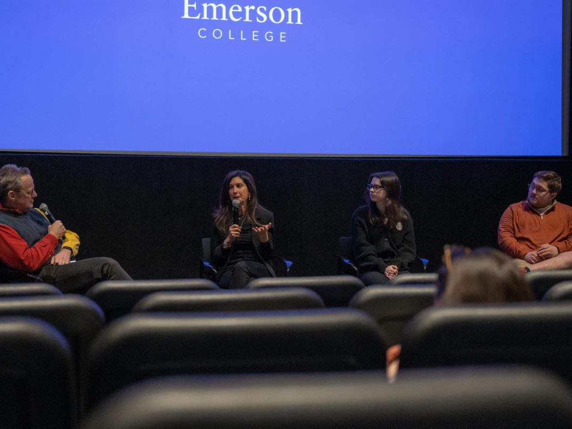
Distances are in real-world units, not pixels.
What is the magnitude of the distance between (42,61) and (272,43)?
1.92m

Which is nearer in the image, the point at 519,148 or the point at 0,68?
the point at 0,68

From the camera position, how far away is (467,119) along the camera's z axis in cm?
557

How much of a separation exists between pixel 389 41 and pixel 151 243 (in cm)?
283

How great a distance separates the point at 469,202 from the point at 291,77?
207 cm

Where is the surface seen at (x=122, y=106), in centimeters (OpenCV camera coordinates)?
(-137, -90, 491)

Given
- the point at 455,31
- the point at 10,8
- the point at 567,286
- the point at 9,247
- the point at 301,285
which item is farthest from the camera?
the point at 455,31

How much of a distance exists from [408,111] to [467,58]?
780mm

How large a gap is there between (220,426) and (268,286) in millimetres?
1467

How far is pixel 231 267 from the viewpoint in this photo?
4.27 m

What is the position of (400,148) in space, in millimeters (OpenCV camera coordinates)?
(1061, -611, 5474)

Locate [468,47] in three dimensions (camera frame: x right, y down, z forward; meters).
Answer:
(1.72, -1.57, 5.56)

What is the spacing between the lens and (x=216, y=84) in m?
5.10

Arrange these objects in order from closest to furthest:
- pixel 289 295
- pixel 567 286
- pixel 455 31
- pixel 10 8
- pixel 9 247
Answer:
pixel 289 295
pixel 567 286
pixel 9 247
pixel 10 8
pixel 455 31

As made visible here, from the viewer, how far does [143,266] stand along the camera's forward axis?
5149 mm

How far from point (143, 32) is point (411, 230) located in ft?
9.00

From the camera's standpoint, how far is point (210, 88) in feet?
16.7

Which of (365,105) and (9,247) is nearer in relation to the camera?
(9,247)

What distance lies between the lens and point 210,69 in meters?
5.08

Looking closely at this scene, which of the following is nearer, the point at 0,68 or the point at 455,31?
the point at 0,68

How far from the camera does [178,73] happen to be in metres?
5.02

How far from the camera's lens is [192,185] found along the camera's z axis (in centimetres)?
517

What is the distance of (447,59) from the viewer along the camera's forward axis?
18.1ft
